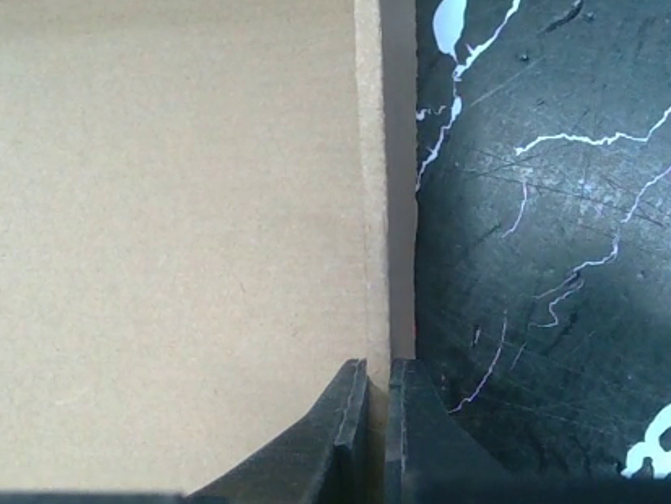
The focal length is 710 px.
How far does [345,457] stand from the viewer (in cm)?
9.8

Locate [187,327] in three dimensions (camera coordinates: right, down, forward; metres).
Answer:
(-0.041, 0.022, 0.205)

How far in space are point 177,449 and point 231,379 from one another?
26 millimetres

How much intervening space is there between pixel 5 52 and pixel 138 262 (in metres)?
0.074

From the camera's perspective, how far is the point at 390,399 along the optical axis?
0.125 m

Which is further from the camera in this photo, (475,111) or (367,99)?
(475,111)

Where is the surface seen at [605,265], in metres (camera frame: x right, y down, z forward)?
(0.069, 0.003, 0.173)

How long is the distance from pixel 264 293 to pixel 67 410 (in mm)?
70

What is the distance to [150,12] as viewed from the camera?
208 mm

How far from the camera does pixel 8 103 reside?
8.72 inches

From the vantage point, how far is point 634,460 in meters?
0.169

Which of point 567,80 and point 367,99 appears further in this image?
point 567,80

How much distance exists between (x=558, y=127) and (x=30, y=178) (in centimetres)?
15.2

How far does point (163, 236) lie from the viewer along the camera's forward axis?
207mm

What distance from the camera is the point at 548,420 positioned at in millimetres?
177

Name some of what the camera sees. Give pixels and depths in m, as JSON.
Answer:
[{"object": "box floor", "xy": [52, 187], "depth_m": 0.217}]

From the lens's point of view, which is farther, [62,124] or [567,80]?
[62,124]

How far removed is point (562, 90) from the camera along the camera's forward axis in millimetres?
177
